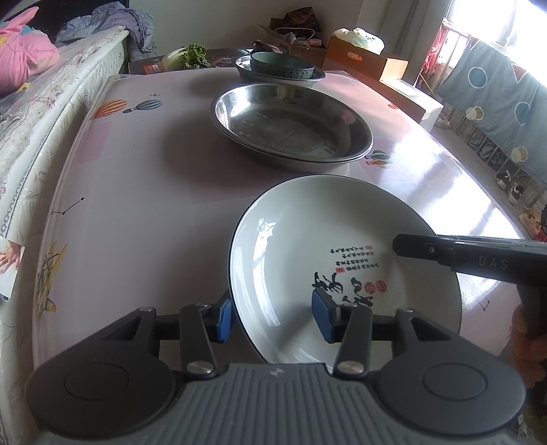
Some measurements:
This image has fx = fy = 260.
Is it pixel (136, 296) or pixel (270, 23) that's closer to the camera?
pixel (136, 296)
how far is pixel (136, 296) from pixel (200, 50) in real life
61 centimeters
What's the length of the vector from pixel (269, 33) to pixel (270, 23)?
10 centimeters
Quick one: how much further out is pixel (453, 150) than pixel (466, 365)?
151 centimeters
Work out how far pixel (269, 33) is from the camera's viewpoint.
137 centimeters
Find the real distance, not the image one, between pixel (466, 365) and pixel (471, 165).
214 centimeters
